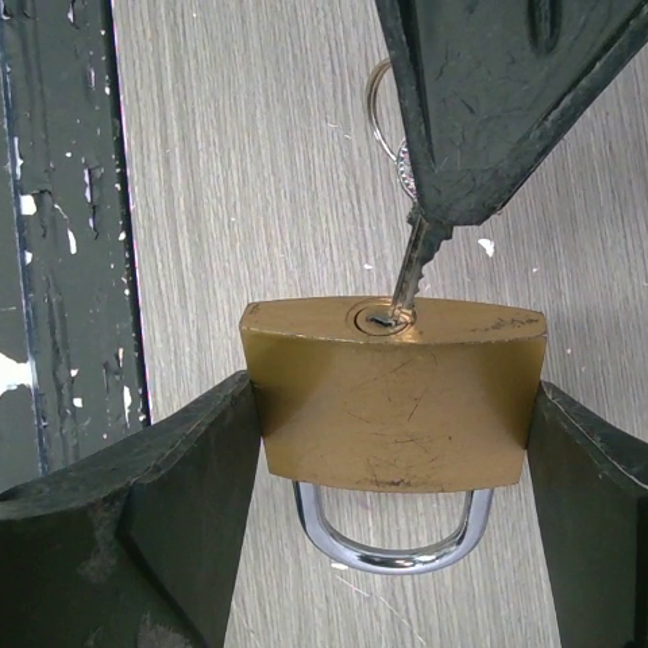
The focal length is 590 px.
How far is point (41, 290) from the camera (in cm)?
32.3
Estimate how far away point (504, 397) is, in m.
0.13
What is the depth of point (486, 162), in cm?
10.1
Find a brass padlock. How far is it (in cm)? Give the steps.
Position in the image: (393, 404)
Opposite edges: (263, 435), (525, 435)
Span in the image = 525 − 263 = 262 px
Physical span ≈ 6.4 cm
Distance = focal length × physical span / span in the image = 590 × 6.4 / 262 = 14.4 cm
